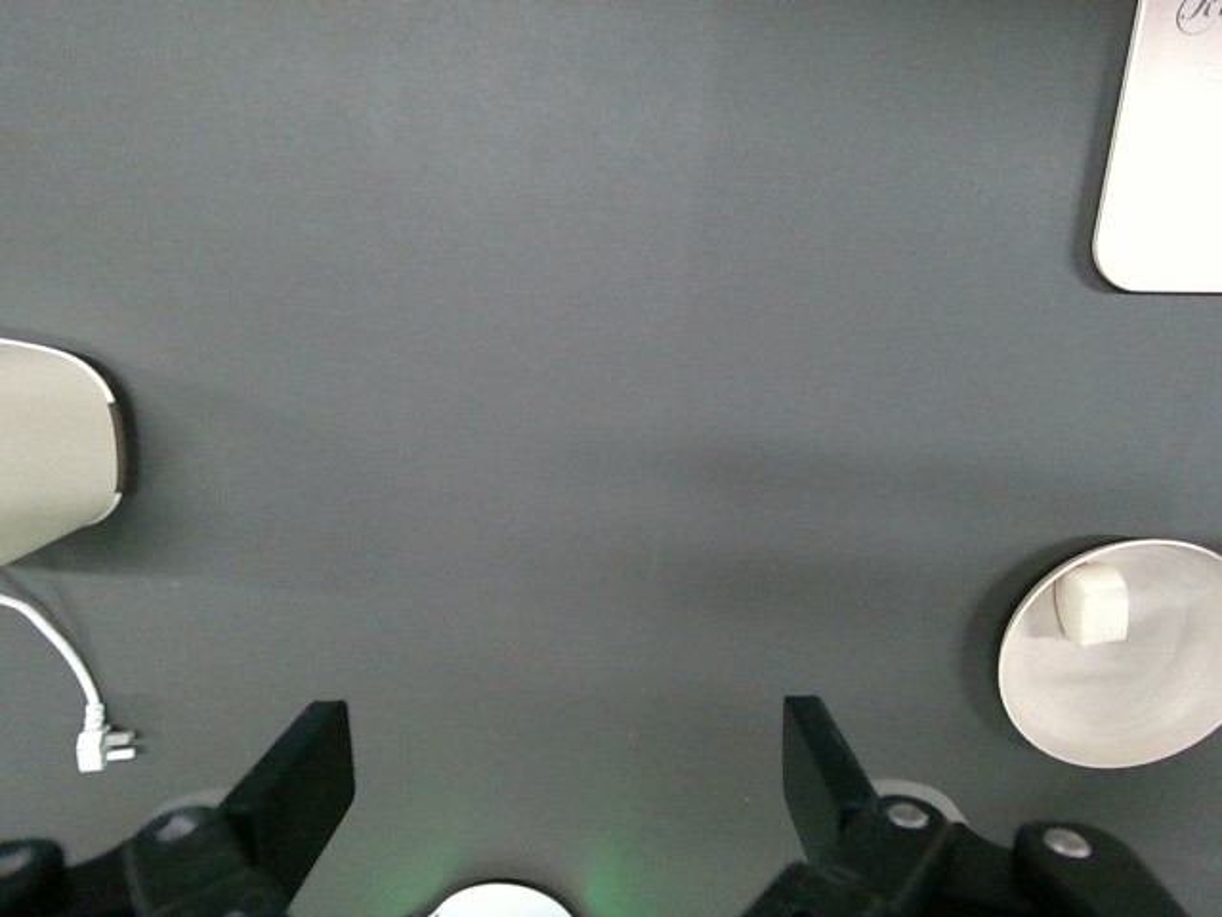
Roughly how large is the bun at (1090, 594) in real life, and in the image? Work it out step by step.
Actual span ≈ 6.2 cm
Edges: (1086, 566), (1099, 644)
Span in pixels = √((1099 - 1086)² + (644 - 566)²) = 79 px
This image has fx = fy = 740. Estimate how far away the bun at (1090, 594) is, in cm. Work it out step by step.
Depth = focal length × actual span / span in pixels = 740 × 6.2 / 79 = 58.1 cm
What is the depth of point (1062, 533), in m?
0.56
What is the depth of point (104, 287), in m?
0.52
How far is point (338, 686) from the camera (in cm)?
61.5
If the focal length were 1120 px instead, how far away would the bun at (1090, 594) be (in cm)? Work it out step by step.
Depth = focal length × actual span / span in pixels = 1120 × 6.2 / 79 = 87.9 cm
